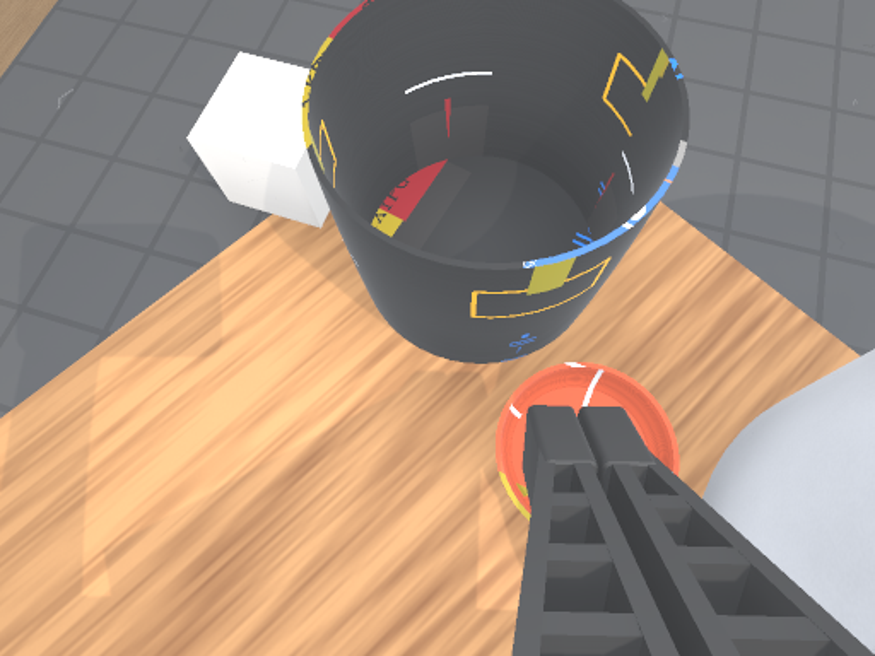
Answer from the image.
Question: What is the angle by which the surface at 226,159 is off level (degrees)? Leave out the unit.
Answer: 90

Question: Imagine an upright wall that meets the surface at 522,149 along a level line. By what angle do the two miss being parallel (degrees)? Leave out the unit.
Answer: 4

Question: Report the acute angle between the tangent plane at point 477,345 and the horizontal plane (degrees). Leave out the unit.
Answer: 87

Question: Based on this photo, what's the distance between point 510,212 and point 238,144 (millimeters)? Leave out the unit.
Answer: 92

